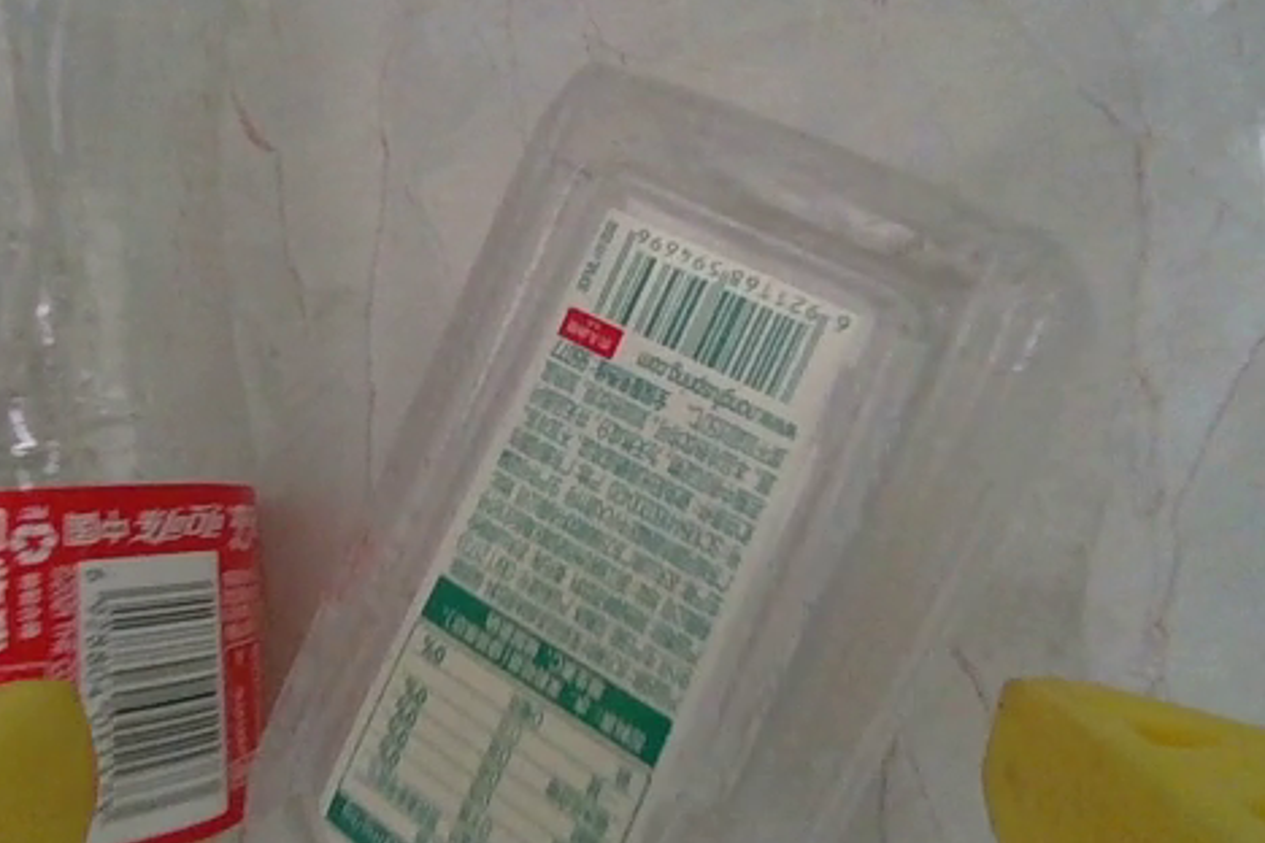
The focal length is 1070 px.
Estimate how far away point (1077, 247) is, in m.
0.148
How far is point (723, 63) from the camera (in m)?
0.167
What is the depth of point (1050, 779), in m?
0.083
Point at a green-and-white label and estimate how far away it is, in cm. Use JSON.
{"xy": [614, 530], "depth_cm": 9.6}
